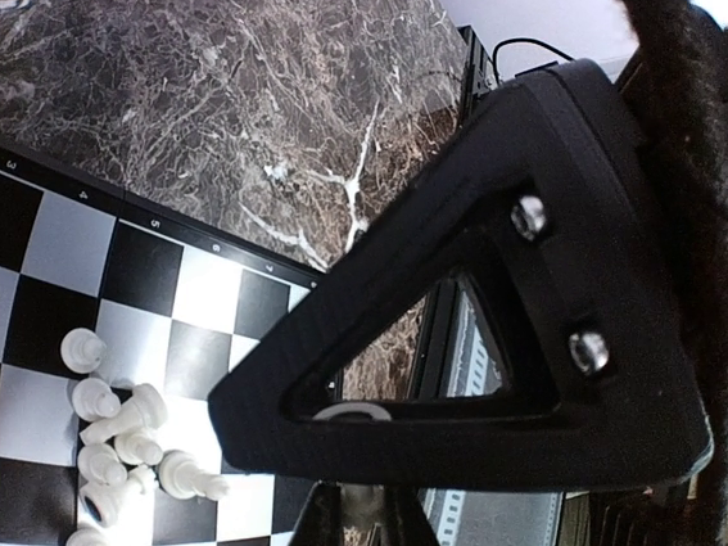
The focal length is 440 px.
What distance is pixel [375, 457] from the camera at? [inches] ~2.6 in
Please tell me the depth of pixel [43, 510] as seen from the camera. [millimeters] ~109 mm
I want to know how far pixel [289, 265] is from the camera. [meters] ~0.225 m
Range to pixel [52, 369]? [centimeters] ~12.4 cm
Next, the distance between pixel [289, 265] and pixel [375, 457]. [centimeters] ~16.8 cm
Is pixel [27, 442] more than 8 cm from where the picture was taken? yep
